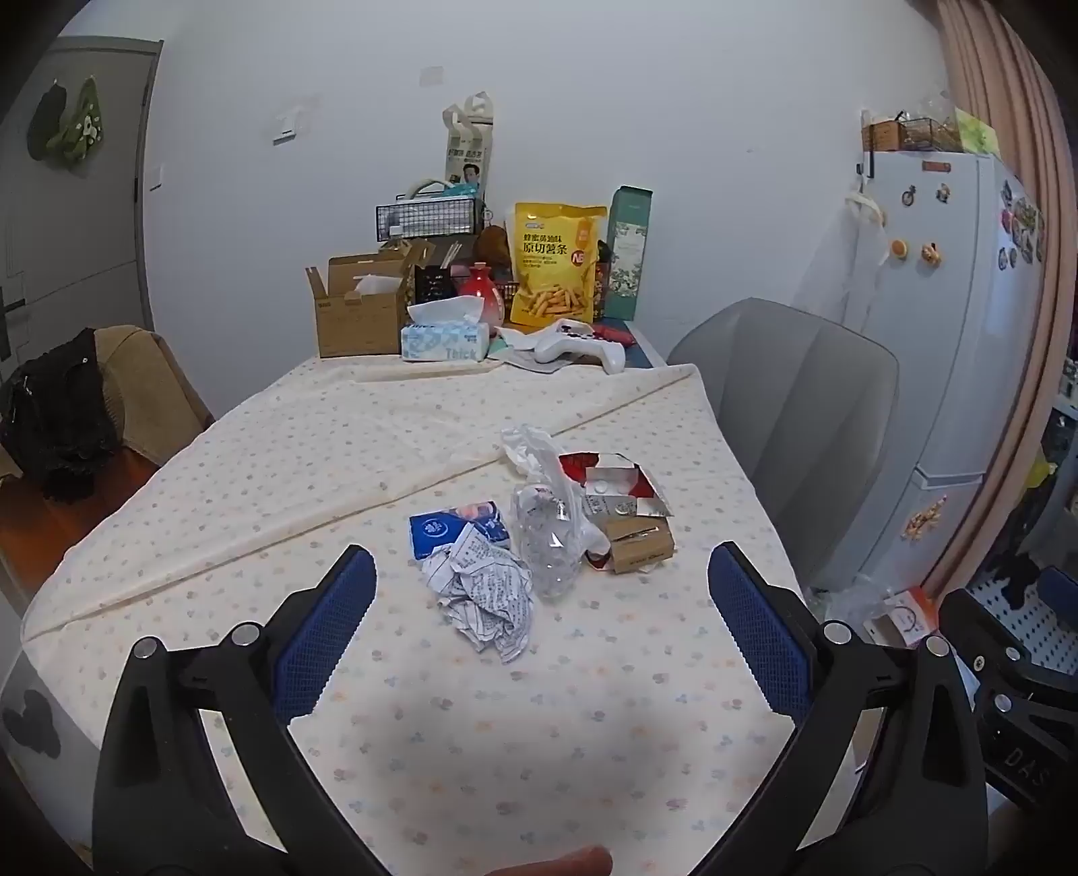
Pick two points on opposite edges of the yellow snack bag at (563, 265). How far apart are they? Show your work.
Actual size ≈ 18.2 cm
Endpoints: (514, 263), (595, 267)
Size in the image = √((595 − 514)² + (267 − 263)²) = 81 px
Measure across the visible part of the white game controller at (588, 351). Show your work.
Actual size ≈ 15.2 cm
Endpoints: (536, 343), (624, 357)
Size in the image = √((624 − 536)² + (357 − 343)²) = 89 px
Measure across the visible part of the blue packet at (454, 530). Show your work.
Actual size ≈ 7.3 cm
Endpoints: (410, 536), (502, 524)
Size in the image = √((502 − 410)² + (536 − 524)²) = 93 px
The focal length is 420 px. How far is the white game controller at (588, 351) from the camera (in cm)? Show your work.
Depth = focal length × actual size / size in the image = 420 × 15.2 / 89 = 71.7 cm
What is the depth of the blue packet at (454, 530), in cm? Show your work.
Depth = focal length × actual size / size in the image = 420 × 7.3 / 93 = 33.0 cm
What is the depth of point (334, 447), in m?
0.438
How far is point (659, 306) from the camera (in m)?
1.114
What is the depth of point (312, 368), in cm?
65.1
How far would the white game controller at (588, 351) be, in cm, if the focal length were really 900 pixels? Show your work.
Depth = focal length × actual size / size in the image = 900 × 15.2 / 89 = 153.7 cm
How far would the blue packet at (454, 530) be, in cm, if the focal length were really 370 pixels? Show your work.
Depth = focal length × actual size / size in the image = 370 × 7.3 / 93 = 29.0 cm
